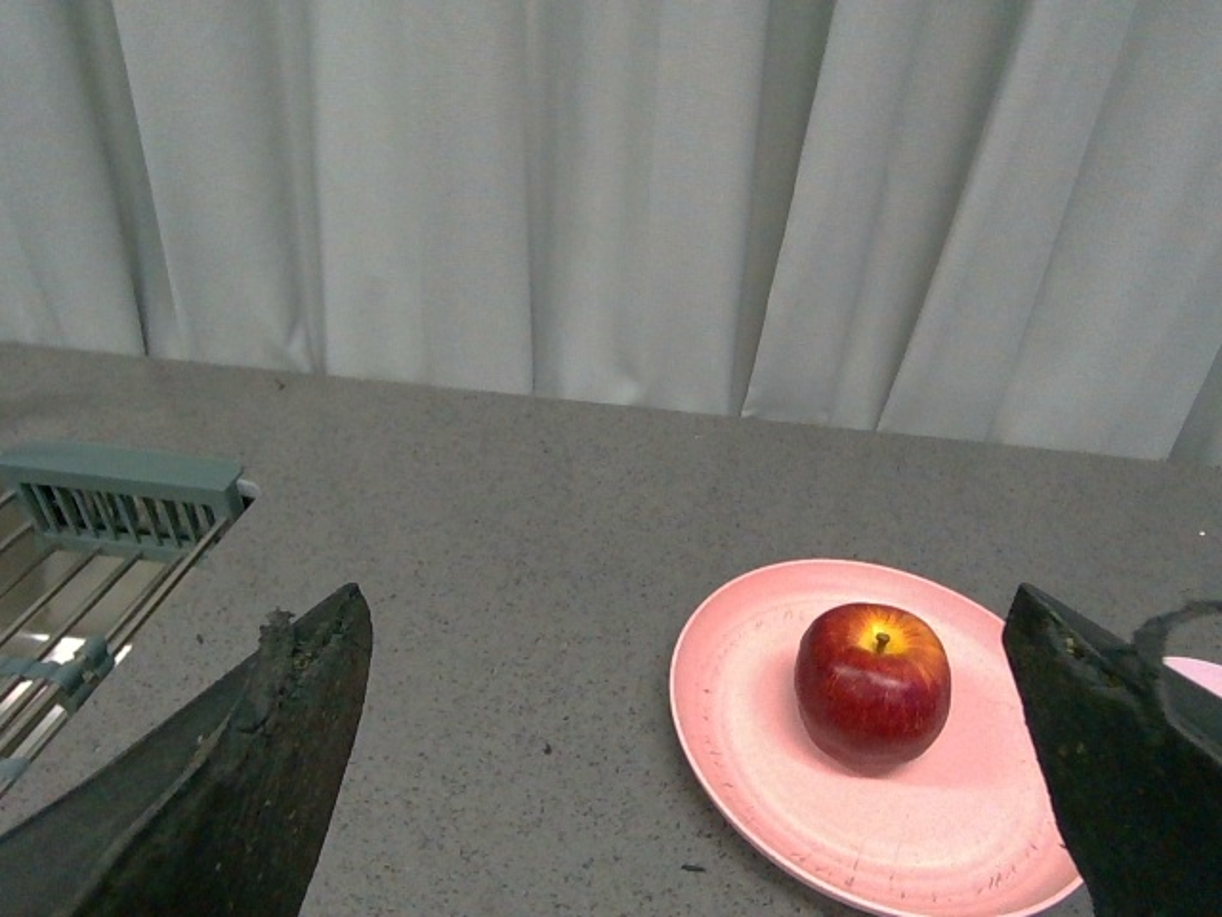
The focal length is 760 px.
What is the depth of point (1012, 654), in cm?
9.8
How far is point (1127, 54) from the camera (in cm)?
54.0
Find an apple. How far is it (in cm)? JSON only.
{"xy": [871, 673], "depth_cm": 36.8}
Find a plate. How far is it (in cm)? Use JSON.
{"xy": [948, 835], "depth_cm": 37.4}
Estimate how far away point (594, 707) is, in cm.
43.6
